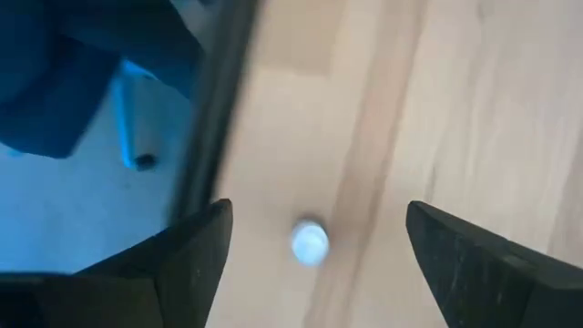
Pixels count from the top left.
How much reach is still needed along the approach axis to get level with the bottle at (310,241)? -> Around 1.5 inches
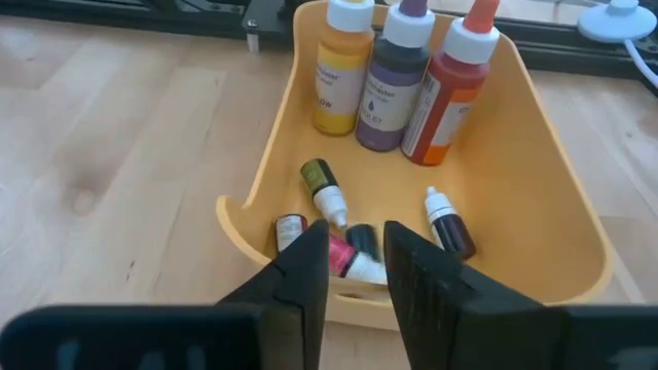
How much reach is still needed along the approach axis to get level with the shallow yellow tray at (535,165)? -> Around 2.6 inches
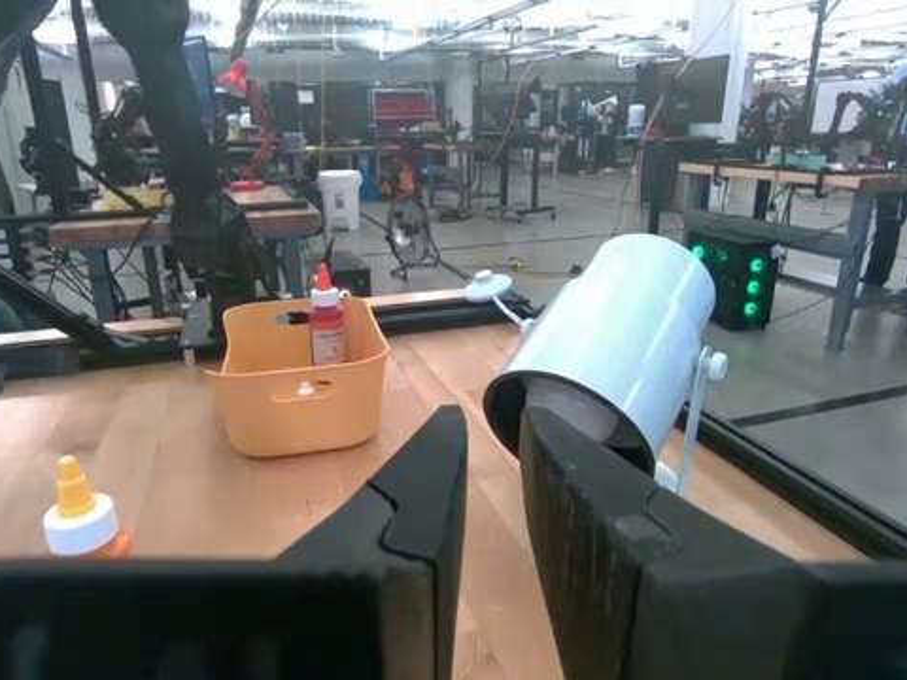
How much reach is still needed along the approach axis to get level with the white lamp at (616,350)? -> Around 8.9 inches
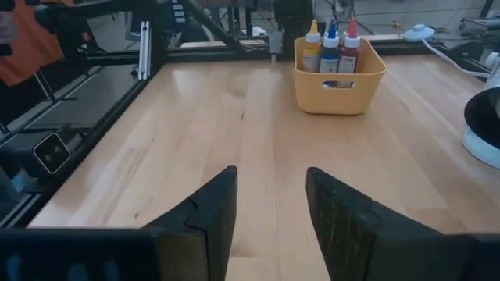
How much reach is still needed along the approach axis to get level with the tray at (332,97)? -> Around 12.3 inches
